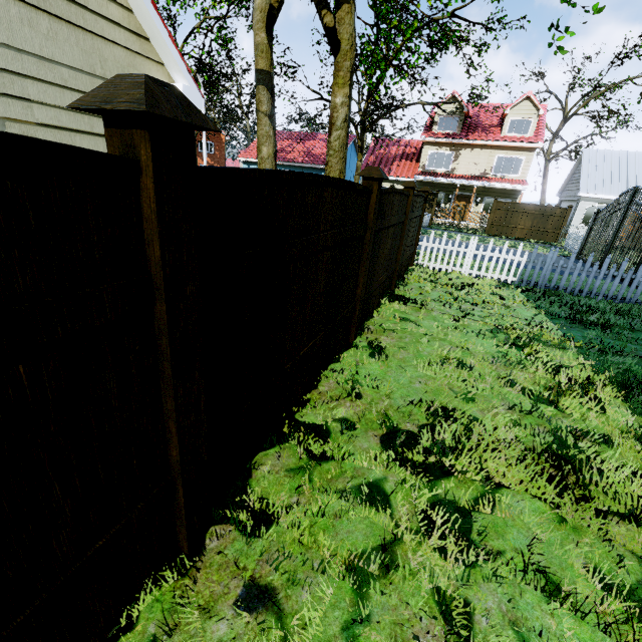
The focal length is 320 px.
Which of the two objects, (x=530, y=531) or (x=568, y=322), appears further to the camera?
(x=568, y=322)

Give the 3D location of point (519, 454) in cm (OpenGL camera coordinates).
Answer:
(162, -110, -263)

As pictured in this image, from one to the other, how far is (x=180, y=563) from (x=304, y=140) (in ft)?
123

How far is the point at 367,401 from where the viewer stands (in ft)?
10.9

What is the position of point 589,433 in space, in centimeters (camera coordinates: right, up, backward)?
(256, -108, -306)

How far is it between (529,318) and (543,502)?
16.2ft

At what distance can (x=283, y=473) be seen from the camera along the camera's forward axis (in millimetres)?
2395

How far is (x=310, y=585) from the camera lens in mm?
1716

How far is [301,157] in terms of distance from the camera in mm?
30828

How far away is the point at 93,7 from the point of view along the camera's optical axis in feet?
14.3

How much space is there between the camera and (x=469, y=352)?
15.2 feet

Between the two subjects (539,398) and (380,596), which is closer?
(380,596)

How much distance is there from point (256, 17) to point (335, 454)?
615 inches

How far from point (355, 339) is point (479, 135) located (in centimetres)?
2706

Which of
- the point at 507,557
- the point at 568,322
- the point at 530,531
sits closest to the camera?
the point at 507,557

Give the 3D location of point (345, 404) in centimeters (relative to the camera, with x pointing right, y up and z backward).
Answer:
(25, -84, -323)

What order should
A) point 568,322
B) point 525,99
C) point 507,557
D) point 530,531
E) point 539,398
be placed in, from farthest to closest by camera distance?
point 525,99 > point 568,322 > point 539,398 > point 530,531 > point 507,557

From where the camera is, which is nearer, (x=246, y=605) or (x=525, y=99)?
(x=246, y=605)

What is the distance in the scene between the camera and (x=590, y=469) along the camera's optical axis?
2.75 metres

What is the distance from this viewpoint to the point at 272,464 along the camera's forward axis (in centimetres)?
246

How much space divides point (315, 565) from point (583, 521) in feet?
6.29

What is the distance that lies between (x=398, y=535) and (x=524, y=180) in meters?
29.3

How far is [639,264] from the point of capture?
1157 cm
